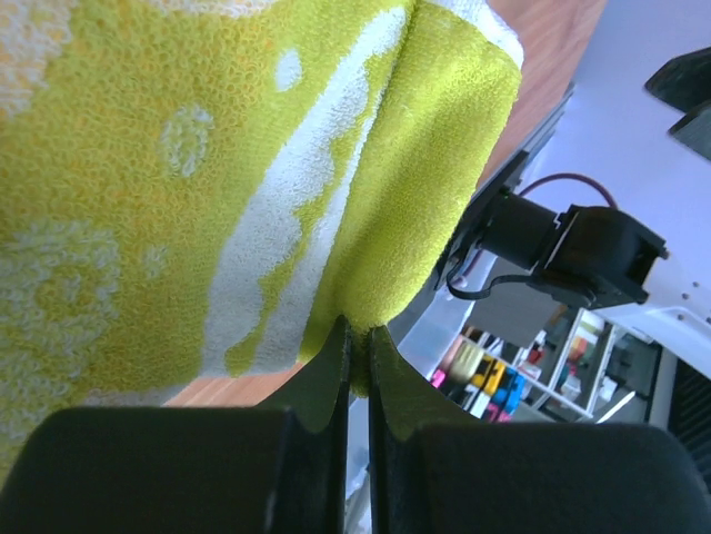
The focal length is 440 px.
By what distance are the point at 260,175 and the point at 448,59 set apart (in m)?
0.06

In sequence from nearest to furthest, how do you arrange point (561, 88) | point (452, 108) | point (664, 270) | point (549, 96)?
point (452, 108)
point (664, 270)
point (549, 96)
point (561, 88)

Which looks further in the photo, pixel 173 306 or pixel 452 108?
pixel 452 108

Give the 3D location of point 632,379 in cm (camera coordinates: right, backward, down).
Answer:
(212.9, -338.5, 86.5)

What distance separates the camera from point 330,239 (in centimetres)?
13.4

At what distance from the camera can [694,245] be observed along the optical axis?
62.2 cm

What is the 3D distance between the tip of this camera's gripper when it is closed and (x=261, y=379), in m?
0.07

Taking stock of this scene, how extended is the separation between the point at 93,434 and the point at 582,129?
0.72m

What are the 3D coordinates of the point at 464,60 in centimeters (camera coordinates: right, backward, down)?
(2.8, -12.0, -5.8)

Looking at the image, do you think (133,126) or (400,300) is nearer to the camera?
(133,126)

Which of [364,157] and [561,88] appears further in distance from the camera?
[561,88]

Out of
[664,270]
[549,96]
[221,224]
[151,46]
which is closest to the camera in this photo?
[151,46]

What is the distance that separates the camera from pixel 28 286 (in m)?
0.07

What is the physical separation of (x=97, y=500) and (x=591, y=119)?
0.72 meters

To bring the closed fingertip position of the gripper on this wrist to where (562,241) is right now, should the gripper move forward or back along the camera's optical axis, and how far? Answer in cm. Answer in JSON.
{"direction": "forward", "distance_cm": 23.5}

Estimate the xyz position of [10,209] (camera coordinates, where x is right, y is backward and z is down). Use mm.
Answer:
(-54, -65, -9)

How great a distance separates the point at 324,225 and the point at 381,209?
0.72 inches

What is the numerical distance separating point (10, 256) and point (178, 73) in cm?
4.1

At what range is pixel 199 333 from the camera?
0.366 ft

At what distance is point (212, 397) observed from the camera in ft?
0.54

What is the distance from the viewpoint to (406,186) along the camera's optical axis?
13.1 cm

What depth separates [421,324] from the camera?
465 mm

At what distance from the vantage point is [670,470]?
0.03 m

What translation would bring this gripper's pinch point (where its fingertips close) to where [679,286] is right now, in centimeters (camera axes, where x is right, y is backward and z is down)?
(27.1, -21.7, -0.7)

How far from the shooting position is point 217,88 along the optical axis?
0.08 meters

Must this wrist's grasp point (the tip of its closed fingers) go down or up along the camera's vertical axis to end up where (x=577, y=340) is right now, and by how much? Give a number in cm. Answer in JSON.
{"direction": "down", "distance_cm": 57.3}

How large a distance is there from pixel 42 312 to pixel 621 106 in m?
0.69
